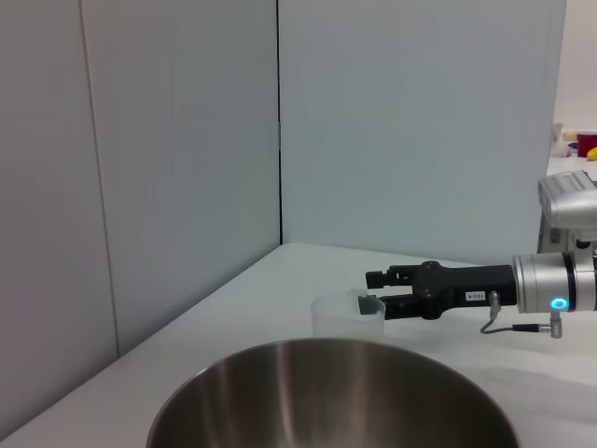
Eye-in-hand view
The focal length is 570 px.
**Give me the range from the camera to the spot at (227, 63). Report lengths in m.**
0.728

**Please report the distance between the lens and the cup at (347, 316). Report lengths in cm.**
55.7

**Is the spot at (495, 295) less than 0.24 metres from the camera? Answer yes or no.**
no

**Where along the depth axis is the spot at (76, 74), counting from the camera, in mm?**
510

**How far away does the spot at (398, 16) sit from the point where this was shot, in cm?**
77.7

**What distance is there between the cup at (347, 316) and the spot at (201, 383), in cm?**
19.6

